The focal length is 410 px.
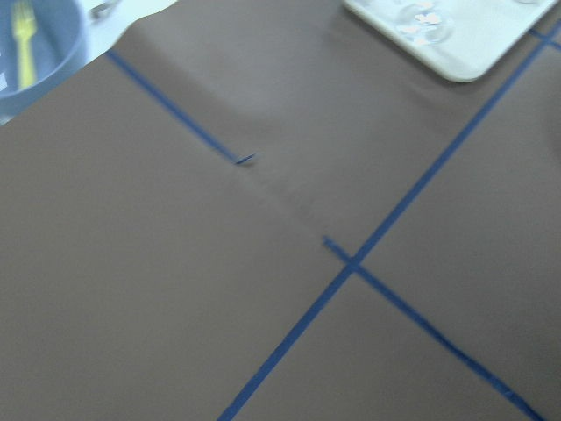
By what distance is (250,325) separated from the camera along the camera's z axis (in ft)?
1.226

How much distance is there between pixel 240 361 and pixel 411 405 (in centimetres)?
15.3

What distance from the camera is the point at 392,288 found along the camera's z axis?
39.3 centimetres

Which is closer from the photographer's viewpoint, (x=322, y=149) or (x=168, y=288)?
(x=168, y=288)

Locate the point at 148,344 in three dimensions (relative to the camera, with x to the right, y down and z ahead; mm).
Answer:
(-118, 117, 365)

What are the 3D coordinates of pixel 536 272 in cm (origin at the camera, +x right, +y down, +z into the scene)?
(25.4, 5.9, 40.3)

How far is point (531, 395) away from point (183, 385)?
1.004 ft

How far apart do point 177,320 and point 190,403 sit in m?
0.071

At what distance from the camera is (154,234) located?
0.406 m

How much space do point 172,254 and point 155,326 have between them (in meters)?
0.069

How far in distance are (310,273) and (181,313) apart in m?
0.126

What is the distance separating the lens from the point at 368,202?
42.7cm

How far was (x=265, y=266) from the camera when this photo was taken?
0.397 metres

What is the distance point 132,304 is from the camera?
0.378 m

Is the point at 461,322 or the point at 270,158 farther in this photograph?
the point at 270,158

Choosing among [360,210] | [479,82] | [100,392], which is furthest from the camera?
[479,82]

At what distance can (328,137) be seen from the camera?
457 mm

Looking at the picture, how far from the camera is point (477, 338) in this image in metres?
0.377

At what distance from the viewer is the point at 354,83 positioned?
49.1cm

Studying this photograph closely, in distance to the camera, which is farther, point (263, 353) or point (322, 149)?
point (322, 149)

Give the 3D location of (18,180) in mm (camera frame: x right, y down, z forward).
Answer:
(-274, -34, 425)

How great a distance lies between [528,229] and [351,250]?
0.620 ft

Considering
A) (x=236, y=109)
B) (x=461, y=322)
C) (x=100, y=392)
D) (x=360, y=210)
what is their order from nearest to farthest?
(x=100, y=392) → (x=461, y=322) → (x=360, y=210) → (x=236, y=109)
